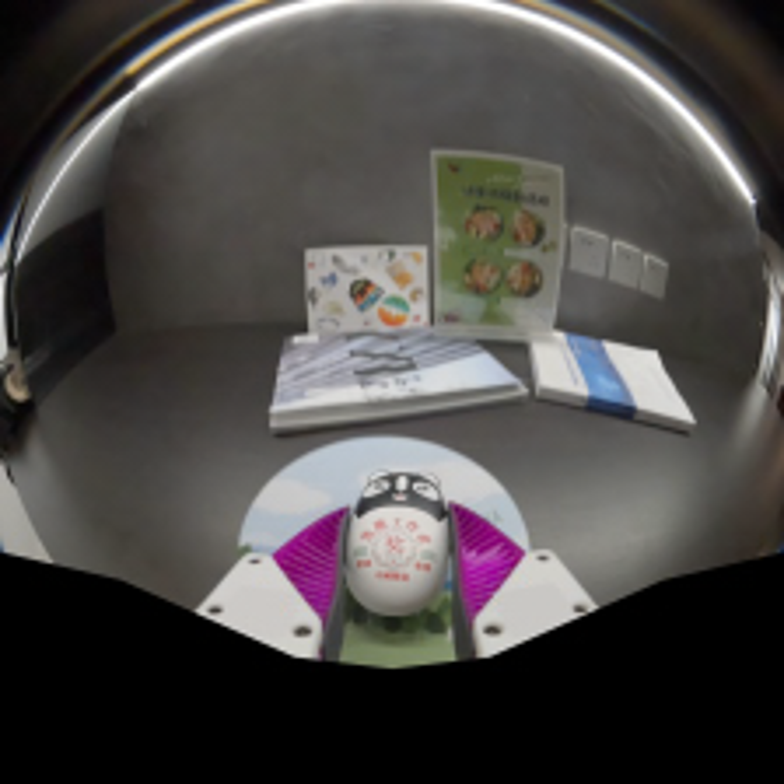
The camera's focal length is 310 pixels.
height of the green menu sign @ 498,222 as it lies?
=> It stands 12.2 inches high.
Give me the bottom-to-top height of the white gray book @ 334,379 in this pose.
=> Its top is 0.9 inches up.
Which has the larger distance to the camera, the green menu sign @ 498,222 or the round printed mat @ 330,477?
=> The green menu sign is further away.
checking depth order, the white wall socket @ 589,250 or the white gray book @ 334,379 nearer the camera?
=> The white gray book.
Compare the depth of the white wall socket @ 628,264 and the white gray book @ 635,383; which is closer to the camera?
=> The closer one is the white gray book.
